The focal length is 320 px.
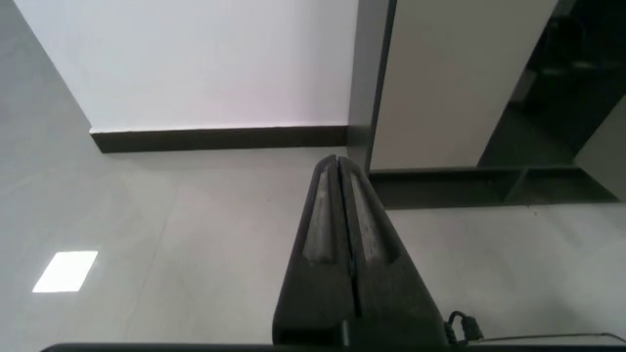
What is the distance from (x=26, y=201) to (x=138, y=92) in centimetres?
36.9

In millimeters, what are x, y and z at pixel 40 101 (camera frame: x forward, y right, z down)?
(1031, -879, -259)

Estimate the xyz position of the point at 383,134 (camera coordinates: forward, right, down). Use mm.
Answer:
(570, 128, -83)

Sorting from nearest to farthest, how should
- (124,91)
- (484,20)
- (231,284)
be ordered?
1. (484,20)
2. (231,284)
3. (124,91)

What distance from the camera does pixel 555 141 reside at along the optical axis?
0.699 meters

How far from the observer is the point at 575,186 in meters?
0.796

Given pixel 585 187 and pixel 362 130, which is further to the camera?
pixel 585 187

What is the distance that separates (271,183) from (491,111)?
19.51 inches

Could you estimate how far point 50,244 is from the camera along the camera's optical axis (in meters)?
0.667

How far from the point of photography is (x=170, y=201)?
2.462ft

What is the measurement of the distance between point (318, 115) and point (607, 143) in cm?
60.3

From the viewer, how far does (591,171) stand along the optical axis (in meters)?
0.634

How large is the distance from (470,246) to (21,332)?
2.812 feet

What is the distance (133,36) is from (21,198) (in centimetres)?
47.9

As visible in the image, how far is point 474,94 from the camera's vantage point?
0.529 m

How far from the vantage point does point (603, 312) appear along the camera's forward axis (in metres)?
0.592

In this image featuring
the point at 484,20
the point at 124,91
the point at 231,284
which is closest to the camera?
the point at 484,20

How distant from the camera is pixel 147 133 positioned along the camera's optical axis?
828mm

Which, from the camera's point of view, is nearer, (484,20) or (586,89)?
(484,20)

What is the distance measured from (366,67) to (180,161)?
1.780 ft

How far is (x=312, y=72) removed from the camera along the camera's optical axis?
29.77 inches

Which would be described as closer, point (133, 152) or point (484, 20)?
point (484, 20)

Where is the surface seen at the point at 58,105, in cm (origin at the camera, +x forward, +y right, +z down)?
(101.2, -80.7, -24.2)
